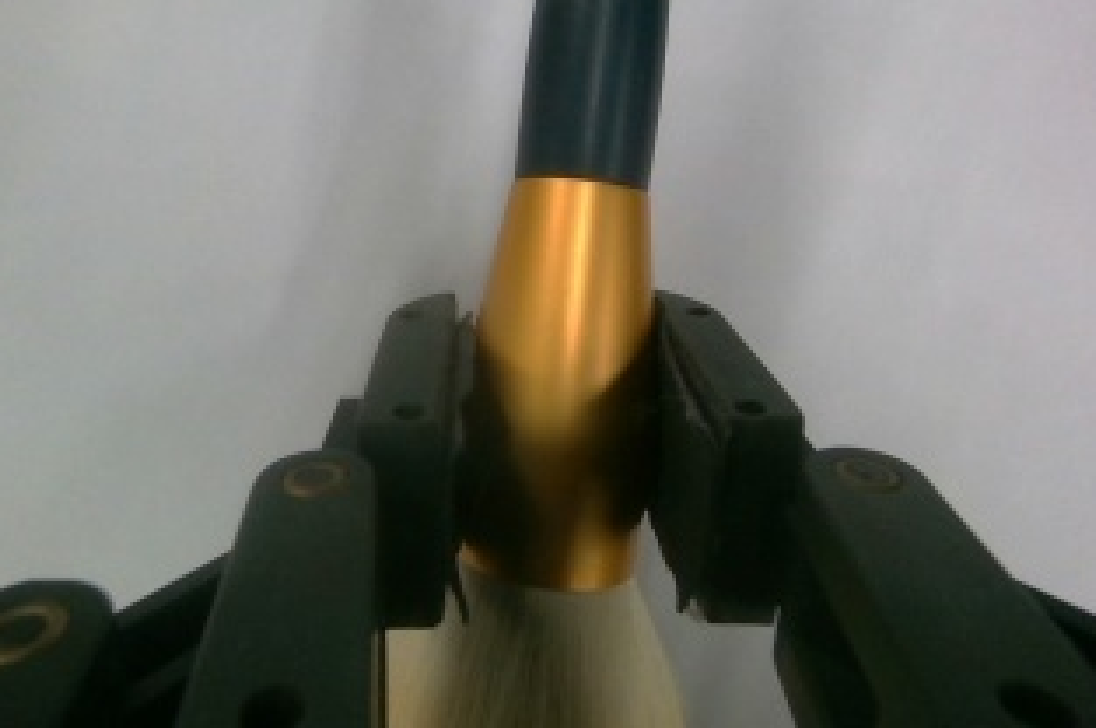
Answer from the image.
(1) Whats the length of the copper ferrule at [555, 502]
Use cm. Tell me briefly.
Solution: About 4 centimeters, I think.
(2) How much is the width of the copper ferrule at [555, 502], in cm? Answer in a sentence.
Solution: It's about 2 centimeters across.
